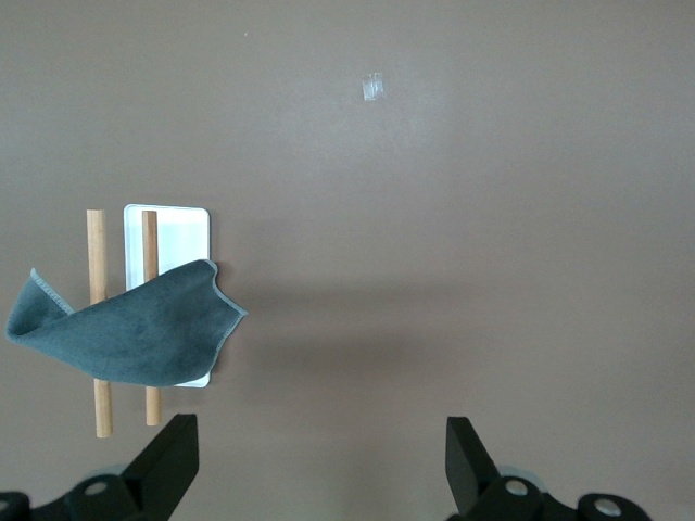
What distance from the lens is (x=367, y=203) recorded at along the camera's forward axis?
52.3 cm

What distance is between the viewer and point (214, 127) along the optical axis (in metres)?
0.507

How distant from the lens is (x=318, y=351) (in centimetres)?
56.0

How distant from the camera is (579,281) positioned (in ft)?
1.775

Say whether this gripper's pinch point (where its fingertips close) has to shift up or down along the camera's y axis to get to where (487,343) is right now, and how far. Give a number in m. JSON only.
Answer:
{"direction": "down", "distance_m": 0.042}

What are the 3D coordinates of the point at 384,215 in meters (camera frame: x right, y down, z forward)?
(0.042, -0.062, 0.526)

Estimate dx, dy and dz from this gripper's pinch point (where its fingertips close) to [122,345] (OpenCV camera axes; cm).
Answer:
(-22.1, 1.9, 25.8)

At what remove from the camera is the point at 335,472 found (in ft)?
1.952

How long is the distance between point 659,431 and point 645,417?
31 millimetres

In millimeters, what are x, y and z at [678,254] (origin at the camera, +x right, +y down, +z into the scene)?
(419, -14, 534)

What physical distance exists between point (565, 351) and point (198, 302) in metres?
0.477

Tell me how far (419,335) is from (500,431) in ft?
0.598

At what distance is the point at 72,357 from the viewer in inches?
15.85

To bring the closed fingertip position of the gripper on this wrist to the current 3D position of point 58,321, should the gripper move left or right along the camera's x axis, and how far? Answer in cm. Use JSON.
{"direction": "left", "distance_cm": 26.7}

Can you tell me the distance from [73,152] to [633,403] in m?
0.803

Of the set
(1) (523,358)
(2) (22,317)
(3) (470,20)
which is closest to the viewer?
(2) (22,317)

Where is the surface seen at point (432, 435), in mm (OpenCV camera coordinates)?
(114, 237, 583)

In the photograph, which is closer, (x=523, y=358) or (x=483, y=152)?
(x=483, y=152)

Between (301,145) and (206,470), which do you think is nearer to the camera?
(301,145)

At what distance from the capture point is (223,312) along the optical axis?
0.539 meters

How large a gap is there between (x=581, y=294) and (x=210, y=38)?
0.558m

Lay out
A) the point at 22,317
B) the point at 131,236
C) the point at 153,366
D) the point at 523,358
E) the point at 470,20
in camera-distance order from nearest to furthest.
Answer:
the point at 22,317
the point at 153,366
the point at 470,20
the point at 131,236
the point at 523,358

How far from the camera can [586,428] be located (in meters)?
0.580

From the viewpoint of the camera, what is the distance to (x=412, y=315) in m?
0.550

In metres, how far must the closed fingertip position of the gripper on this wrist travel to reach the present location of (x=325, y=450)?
0.469

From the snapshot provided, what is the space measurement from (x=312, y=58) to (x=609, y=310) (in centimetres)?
49.4
